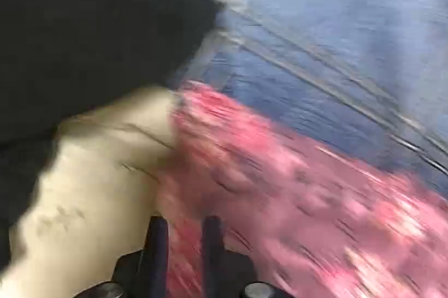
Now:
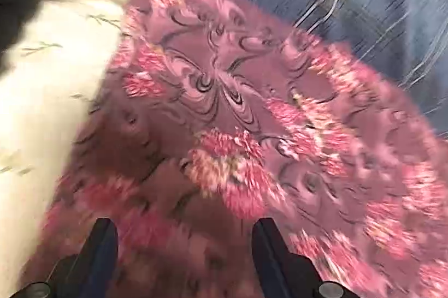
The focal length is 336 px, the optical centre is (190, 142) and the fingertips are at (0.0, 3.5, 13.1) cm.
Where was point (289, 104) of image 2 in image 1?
[343, 270]
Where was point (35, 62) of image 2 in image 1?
[53, 240]
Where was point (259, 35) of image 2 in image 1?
[322, 192]
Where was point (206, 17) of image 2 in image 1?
[260, 177]
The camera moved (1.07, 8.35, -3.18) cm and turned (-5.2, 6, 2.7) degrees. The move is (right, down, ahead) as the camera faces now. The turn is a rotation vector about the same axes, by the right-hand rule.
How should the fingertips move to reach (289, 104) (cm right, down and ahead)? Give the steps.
Same point in image 1: (343, 270)
Lens distortion: too large to triangulate
Estimated depth ≈ 24.2 cm
Right of the camera ≈ 7.3 cm
Down from the camera ≈ -2.8 cm
Offset = (right, down, depth) − fingertips = (7.3, -2.8, 24.2) − (0.0, 3.5, 13.1) = (7.3, -6.3, 11.1) cm
Would the fingertips close on that exact spot? no
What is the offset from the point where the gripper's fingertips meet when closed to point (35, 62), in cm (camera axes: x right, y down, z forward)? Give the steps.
Same point in image 1: (53, 240)
Lens distortion: too large to triangulate
Estimated depth ≈ 16.8 cm
Right of the camera ≈ -8.6 cm
Down from the camera ≈ -4.4 cm
Offset = (right, down, depth) − fingertips = (-8.6, -4.4, 16.8) − (0.0, 3.5, 13.1) = (-8.6, -7.9, 3.7) cm
Would the fingertips close on that exact spot? no
